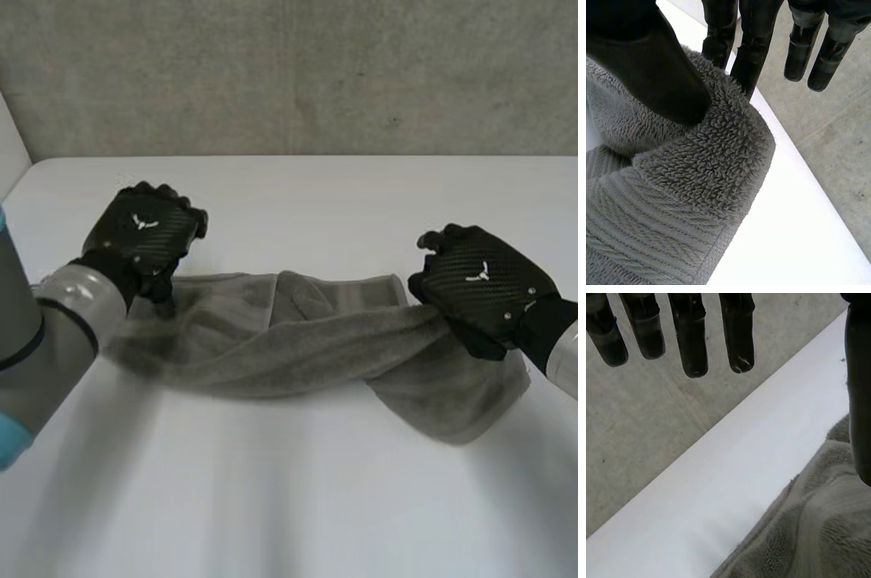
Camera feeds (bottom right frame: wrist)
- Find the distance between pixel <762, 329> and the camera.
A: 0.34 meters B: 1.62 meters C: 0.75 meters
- C: 0.75 meters
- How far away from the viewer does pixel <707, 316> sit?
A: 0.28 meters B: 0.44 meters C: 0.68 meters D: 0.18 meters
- C: 0.68 meters
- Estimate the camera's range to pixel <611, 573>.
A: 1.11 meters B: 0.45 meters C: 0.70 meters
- B: 0.45 meters
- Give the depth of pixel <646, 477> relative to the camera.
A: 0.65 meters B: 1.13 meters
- A: 0.65 meters
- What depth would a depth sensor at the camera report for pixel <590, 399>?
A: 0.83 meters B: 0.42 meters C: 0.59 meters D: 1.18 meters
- C: 0.59 meters
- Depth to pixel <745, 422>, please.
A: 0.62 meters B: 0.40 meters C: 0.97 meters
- A: 0.62 meters
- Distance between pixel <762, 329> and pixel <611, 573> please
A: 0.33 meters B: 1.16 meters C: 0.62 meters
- C: 0.62 meters
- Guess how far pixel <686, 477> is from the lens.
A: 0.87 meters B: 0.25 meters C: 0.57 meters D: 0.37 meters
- C: 0.57 meters
